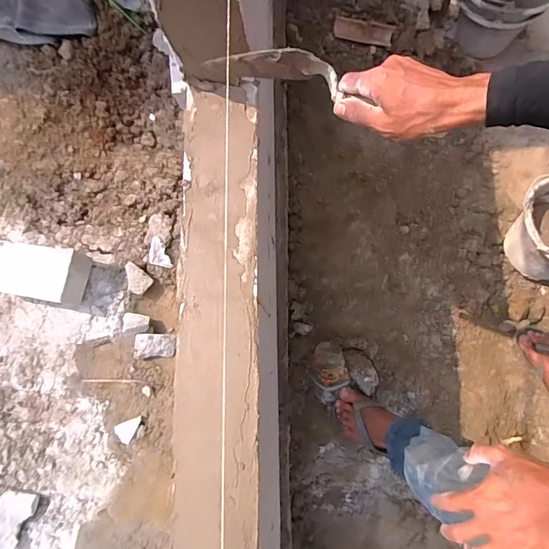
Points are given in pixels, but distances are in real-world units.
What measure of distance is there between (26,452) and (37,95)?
880 millimetres

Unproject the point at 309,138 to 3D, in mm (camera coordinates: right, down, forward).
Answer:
(101, -380, 1134)

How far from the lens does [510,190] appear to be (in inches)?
50.05

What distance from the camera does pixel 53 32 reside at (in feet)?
3.784

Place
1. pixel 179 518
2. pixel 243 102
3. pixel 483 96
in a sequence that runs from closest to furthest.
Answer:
pixel 483 96, pixel 179 518, pixel 243 102

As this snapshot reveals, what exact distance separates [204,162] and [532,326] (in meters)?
1.078

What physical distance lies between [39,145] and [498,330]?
1.358 metres

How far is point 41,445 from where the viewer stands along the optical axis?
884 millimetres

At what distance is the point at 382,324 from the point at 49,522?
0.847 metres

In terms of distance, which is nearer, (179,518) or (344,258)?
(179,518)

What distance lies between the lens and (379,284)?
1064mm

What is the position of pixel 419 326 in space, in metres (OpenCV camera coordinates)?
(0.395, 0.139, 1.069)

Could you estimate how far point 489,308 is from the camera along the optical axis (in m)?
1.136

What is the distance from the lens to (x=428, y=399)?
991mm

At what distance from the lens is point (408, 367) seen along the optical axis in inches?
39.92

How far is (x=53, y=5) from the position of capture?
1136 mm

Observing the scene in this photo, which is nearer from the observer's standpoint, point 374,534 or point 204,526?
point 204,526

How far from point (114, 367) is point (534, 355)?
43.61 inches

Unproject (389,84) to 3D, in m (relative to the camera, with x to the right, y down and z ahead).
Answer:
(0.121, -0.199, 0.419)

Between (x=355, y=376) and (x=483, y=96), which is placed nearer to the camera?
(x=483, y=96)

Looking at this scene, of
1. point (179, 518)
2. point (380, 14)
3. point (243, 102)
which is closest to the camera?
point (179, 518)

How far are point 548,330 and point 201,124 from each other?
3.712 feet

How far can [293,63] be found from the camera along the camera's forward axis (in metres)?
0.450
